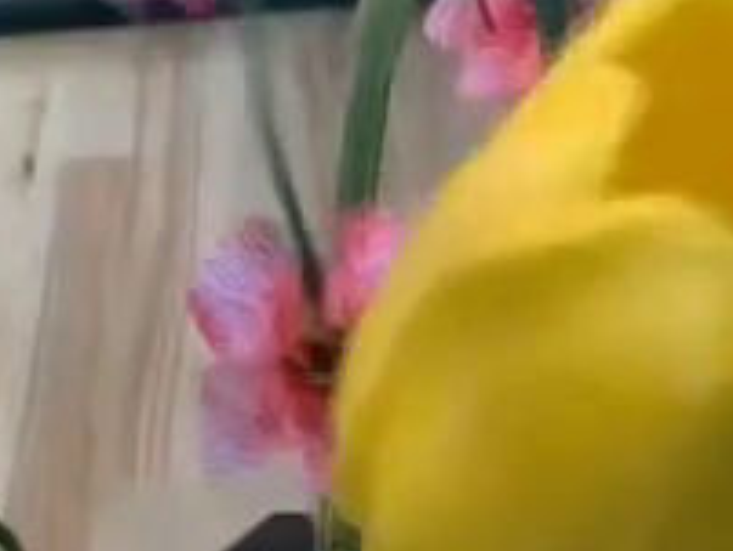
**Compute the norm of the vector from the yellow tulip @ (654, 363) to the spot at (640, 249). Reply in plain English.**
The segment joining the yellow tulip @ (654, 363) and the spot at (640, 249) has a length of 0.6 centimetres.

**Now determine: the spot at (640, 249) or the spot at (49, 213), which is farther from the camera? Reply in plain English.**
Between the spot at (640, 249) and the spot at (49, 213), the one lying at greater depth is the spot at (49, 213).

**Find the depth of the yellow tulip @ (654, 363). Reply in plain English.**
The picture puts the yellow tulip @ (654, 363) at a depth of 6.7 centimetres.

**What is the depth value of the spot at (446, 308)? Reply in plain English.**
The depth of the spot at (446, 308) is 7.1 centimetres.

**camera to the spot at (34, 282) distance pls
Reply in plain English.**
From the look of it, the spot at (34, 282) is 49.9 centimetres from the camera.

